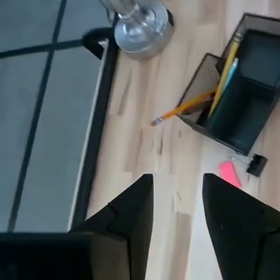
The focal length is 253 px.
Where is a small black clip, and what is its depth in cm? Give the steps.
Pixel: (257, 164)
Opposite edges: (252, 174), (261, 155)
Size in the image = √((261 - 252)² + (174 - 155)²) = 21 px
Real size ≈ 3.3 cm
Distance from the camera = focal length · real size / size in the image = 253 · 3.3 / 21 = 39.8 cm
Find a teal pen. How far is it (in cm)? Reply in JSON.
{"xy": [229, 76], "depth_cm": 34.3}
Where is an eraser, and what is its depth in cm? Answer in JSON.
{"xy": [230, 174], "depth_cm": 40.8}
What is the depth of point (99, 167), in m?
0.53
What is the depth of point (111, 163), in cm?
52.3
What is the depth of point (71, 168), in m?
1.68
